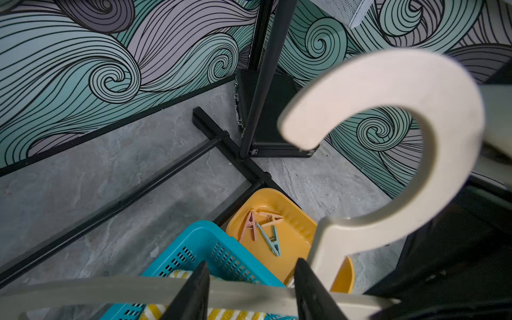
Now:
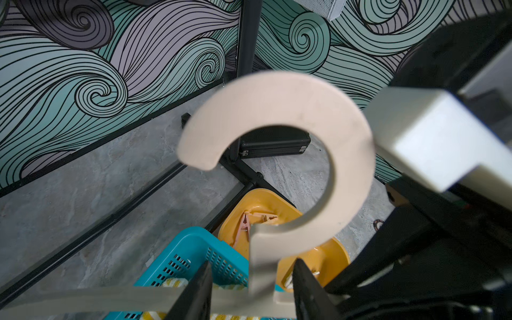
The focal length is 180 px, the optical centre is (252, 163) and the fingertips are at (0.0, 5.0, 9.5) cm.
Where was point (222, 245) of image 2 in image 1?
[231, 241]
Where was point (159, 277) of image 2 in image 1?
[167, 268]
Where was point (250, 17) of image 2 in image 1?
[282, 14]
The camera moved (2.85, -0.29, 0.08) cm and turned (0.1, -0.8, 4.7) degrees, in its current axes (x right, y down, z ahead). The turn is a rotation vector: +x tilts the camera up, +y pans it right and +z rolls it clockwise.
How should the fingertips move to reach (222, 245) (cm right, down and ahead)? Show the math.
Same point in image 1: (231, 241)
Lens distortion: small
Without the rotation = (231, 241) rotated by (-0.1, 0.8, -4.7) degrees = (240, 243)
Shift in x = 240 − 222 = 18 px
Pixels from centre = 240 − 252 = -12 px
Depth = (focal length × move right − pixels from centre × move ahead) ÷ shift = (180 × 2.85 − (-12) × 0.08) ÷ 18 = (513 − (-0.96)) ÷ 18 = 513.96 ÷ 18 = 28.6 cm
Right of the camera ≈ -4.9 cm
Down from the camera ≈ 12.2 cm
From the fingertips = (right, down, depth) − fingertips = (-4.9, 12.2, 28.6) − (0.0, 5.0, 9.5) = (-4.9, 7.2, 19.1) cm
Between the fingers? no
